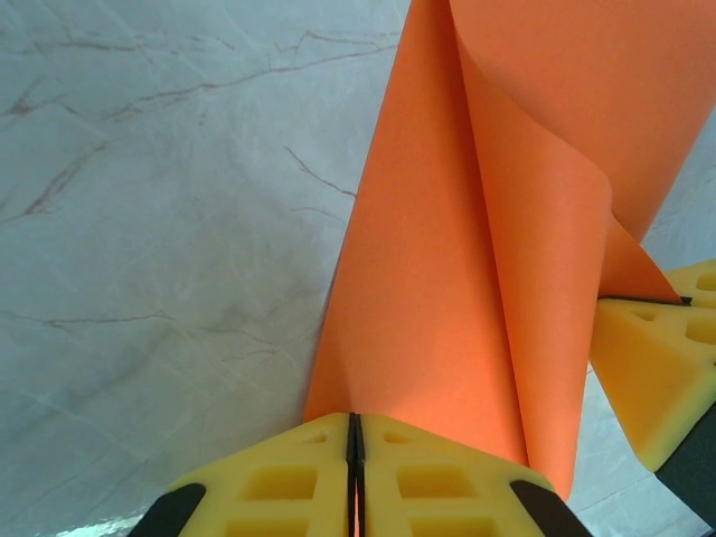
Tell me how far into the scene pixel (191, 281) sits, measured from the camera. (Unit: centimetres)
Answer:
7 centimetres
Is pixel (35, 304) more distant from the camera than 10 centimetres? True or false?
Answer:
False
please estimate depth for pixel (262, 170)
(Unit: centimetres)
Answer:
7 centimetres
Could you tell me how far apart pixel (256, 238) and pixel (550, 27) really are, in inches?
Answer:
3 inches
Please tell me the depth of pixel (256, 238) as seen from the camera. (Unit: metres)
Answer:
0.07 metres
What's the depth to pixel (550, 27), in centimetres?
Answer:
9 centimetres
